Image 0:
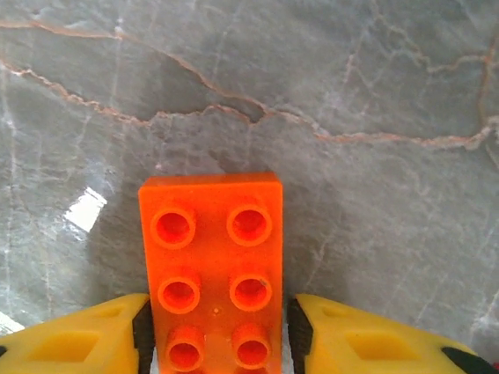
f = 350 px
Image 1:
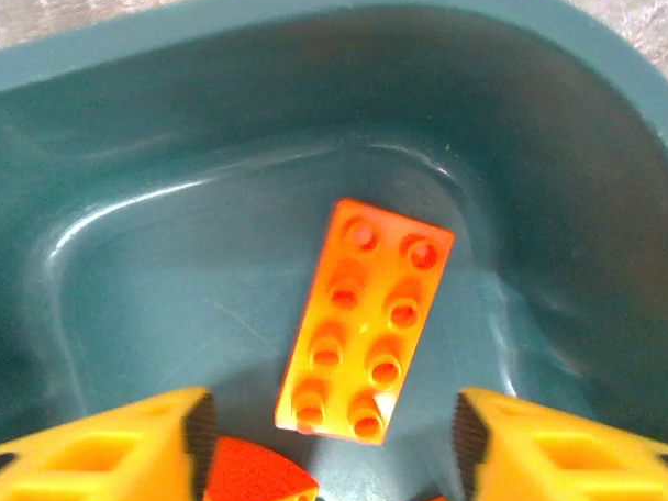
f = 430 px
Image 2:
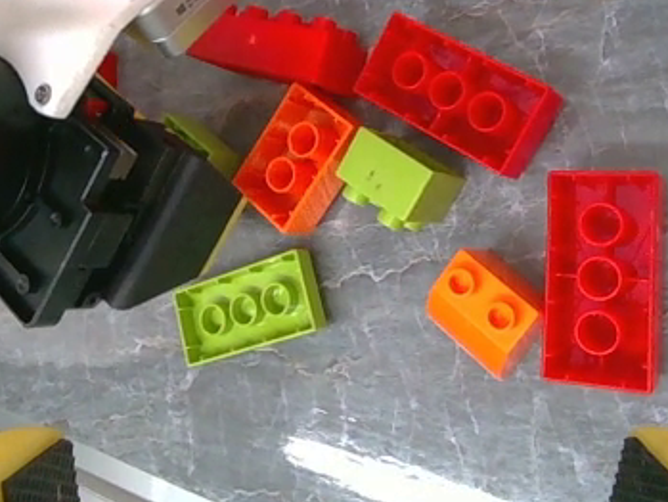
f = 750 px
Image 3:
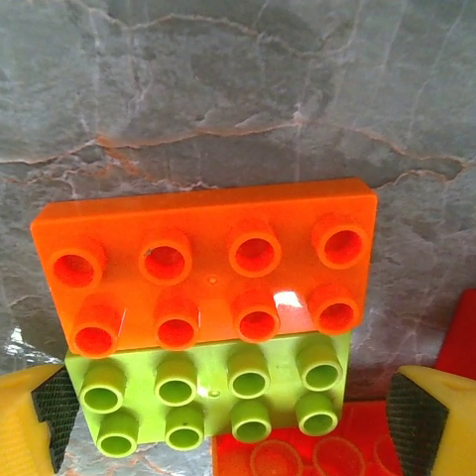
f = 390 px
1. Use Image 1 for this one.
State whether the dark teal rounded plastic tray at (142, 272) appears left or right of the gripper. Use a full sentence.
To line up with the dark teal rounded plastic tray at (142, 272), the gripper must shift left.
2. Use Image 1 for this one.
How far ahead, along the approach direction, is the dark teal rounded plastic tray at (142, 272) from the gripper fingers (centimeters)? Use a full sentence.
The forward distance from the fingertips along the gripper's axis to the dark teal rounded plastic tray at (142, 272) is 4.0 cm.
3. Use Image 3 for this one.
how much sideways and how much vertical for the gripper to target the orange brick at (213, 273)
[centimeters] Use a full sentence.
In the wrist camera view, aligning the jaws with the orange brick at (213, 273) takes a move of 0.4 cm to the left and 3.3 cm up.
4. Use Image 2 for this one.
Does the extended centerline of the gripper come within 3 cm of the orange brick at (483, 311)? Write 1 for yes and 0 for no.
0
